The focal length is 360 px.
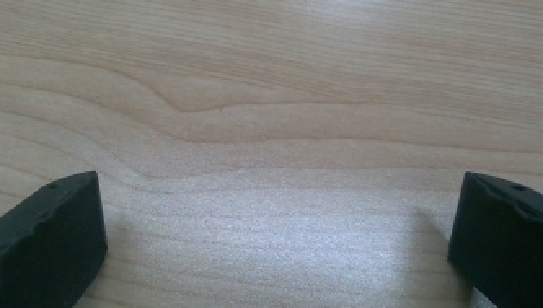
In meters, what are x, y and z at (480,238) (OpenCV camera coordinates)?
(0.045, 0.018, 0.079)

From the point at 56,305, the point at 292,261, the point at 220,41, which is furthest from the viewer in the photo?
the point at 220,41

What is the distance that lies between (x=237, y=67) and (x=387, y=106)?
0.175 ft

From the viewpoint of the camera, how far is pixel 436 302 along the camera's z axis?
0.095 m

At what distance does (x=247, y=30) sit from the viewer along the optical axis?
0.445 ft

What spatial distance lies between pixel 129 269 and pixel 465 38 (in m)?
0.142

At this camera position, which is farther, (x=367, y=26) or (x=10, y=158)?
(x=367, y=26)

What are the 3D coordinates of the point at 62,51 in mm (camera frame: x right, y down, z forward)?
(-77, -38, 126)

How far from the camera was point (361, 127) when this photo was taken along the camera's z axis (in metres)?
0.119

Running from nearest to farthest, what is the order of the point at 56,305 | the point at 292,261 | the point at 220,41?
the point at 56,305
the point at 292,261
the point at 220,41

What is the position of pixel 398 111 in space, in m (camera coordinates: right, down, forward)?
(0.042, -0.014, 0.123)

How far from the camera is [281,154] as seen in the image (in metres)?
0.113

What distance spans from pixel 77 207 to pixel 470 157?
0.371 feet

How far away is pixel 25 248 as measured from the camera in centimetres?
5.7

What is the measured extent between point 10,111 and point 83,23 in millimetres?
44

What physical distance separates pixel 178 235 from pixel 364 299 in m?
0.053

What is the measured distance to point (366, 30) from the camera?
139mm

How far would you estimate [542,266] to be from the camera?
0.217 feet

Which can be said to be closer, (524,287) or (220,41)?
(524,287)

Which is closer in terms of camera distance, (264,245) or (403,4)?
(264,245)

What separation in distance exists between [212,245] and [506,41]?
0.131 metres

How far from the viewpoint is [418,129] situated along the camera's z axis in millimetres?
120

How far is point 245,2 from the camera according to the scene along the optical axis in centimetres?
14.2
